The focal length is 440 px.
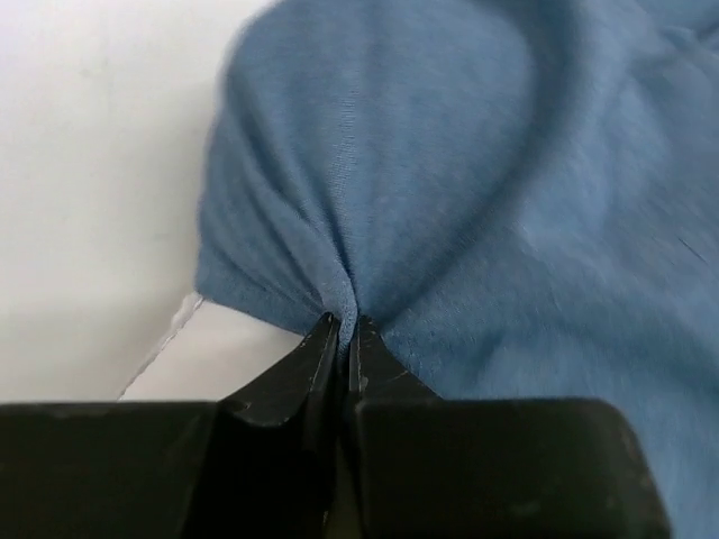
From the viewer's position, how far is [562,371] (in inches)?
7.04

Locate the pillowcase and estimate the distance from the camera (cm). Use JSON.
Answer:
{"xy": [472, 202], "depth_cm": 18.3}

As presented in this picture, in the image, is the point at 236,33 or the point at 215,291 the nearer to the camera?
the point at 215,291

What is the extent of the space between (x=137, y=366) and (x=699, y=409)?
0.279 metres

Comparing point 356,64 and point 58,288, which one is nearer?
point 356,64

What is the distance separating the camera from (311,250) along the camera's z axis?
15.3cm

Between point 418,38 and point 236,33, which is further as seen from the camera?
point 236,33

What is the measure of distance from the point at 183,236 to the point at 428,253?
0.151 metres

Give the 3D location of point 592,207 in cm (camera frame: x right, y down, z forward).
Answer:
(10.5, -3.1, 19.9)

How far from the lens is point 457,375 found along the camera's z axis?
0.171 meters

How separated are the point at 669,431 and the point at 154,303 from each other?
0.261m

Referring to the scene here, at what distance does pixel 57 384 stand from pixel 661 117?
350 millimetres

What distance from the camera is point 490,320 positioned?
0.570 feet

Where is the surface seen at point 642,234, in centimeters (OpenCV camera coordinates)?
(13.1, -1.9, 20.4)

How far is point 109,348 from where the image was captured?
0.245 metres

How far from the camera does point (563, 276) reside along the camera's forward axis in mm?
179

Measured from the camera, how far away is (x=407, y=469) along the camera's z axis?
0.030 meters

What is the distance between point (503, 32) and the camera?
0.205 meters
